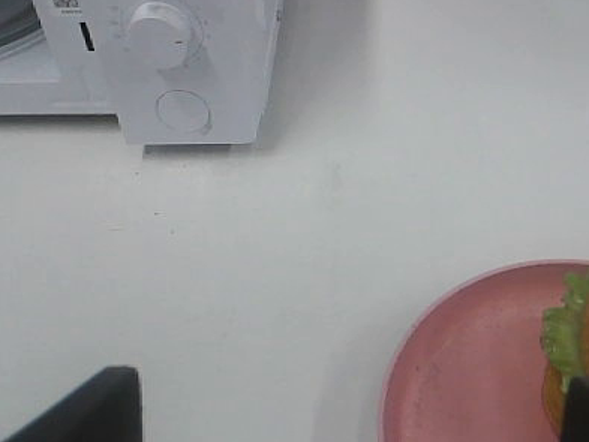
- Which is further off, point (222,376) or point (201,77)?
- point (201,77)
- Looking at this photo, what's the depth of point (385,427)?
- 0.347 m
- In this image, is point (59,259) over 0.9 m away from the camera?
- no
- What's the range from the camera to point (541,143)?
- 0.509 m
- How far into the scene is point (246,262), counting from the camera?
- 0.461 m
- Range to point (39,250)?
- 0.482 m
- I'm wondering how far point (201,77) is from point (222,376).
- 0.194 m
